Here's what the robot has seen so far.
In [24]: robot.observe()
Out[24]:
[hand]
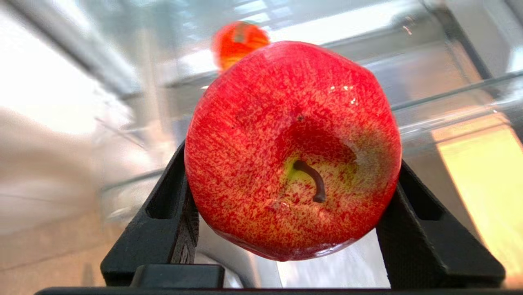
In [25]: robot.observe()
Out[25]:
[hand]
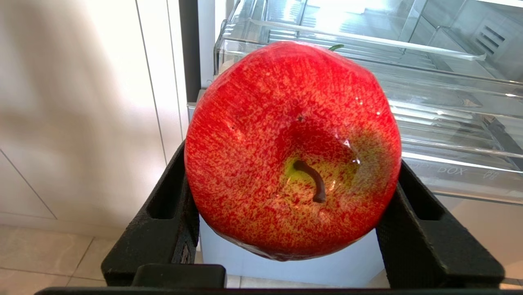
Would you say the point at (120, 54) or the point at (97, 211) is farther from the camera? point at (97, 211)
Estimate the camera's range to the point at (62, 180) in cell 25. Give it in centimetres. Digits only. 77.0
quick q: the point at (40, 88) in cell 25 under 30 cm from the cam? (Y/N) N
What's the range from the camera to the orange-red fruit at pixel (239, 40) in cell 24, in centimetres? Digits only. 31.9
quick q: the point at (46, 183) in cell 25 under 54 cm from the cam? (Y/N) N
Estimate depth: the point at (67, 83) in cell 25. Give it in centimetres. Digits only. 53.2
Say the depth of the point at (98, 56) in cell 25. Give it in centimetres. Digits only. 48.8
